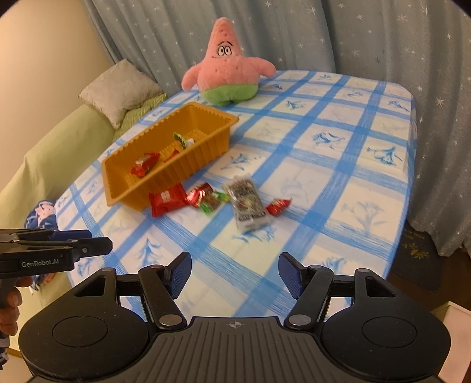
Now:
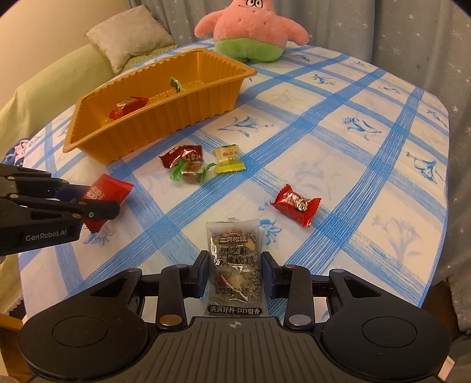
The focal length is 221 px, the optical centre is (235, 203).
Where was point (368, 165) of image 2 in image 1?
[335, 168]
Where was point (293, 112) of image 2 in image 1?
[273, 142]
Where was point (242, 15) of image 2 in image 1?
[217, 66]
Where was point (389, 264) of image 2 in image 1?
[358, 234]
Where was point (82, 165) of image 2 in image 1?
[119, 214]
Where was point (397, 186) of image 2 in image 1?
[360, 178]
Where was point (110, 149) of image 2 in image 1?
[143, 198]
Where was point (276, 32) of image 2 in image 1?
[248, 73]
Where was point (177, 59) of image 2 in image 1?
[175, 116]
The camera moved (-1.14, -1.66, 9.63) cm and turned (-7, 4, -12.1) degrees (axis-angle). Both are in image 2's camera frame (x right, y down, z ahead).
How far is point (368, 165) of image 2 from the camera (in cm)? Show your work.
Same point in image 1: (335, 168)
Lens distortion: too large to triangulate
Depth ≈ 22.3 cm
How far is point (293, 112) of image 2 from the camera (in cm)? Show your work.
Same point in image 1: (273, 142)
Lens distortion: too large to triangulate
Depth ≈ 29.3 cm
